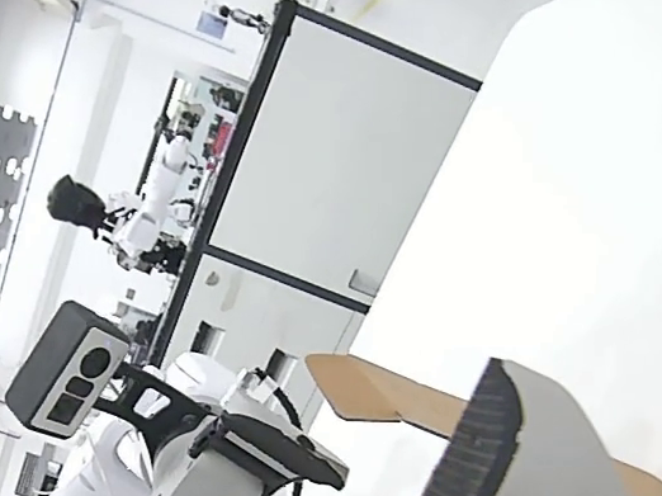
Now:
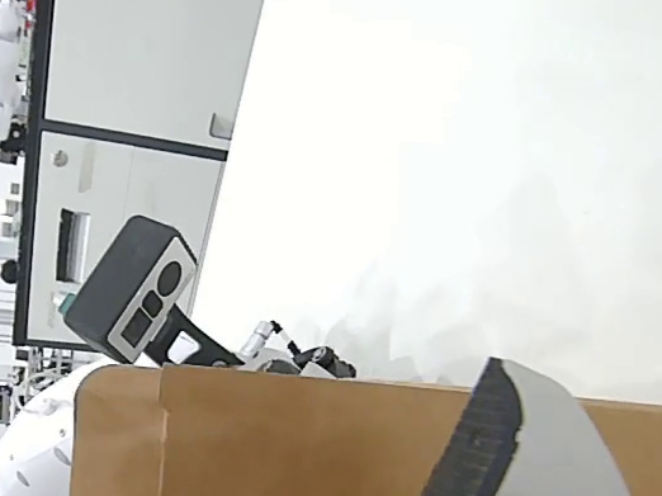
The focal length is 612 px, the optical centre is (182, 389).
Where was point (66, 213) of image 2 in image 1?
[204, 326]
